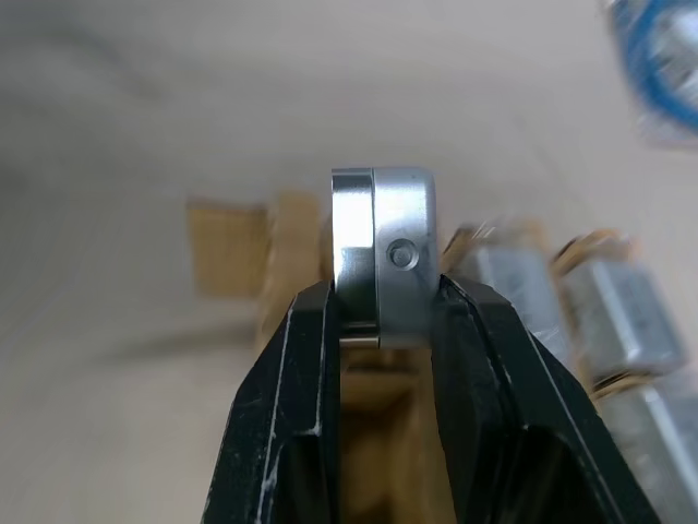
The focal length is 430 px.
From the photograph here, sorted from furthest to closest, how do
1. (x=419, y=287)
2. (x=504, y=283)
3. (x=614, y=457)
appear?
(x=504, y=283) > (x=419, y=287) > (x=614, y=457)

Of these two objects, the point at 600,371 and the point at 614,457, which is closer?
the point at 614,457

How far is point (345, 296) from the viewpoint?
9.3 centimetres

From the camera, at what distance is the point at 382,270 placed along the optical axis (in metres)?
0.091

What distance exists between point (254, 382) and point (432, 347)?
4.1cm

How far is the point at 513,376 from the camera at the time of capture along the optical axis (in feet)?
0.203

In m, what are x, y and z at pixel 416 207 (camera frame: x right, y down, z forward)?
(0.016, -0.011, 0.092)

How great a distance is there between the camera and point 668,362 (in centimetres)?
14.4

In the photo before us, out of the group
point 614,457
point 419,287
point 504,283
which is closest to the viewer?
point 614,457

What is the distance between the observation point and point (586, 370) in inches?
5.61

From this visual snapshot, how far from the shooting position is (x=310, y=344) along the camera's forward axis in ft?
0.229

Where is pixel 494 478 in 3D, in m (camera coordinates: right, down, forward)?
(0.022, 0.032, 0.062)

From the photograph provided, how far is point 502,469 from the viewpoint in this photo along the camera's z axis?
6.1 cm

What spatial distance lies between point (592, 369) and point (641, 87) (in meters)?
0.287

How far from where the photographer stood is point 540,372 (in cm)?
6.3

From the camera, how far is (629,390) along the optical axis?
140 mm

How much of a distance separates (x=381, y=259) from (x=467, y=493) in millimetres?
46

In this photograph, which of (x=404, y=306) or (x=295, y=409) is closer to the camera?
(x=295, y=409)

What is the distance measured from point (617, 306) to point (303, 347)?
0.129m

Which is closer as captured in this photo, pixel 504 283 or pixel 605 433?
pixel 605 433

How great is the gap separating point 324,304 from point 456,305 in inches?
0.97

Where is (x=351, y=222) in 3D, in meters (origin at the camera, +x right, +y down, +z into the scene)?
(0.002, -0.008, 0.094)
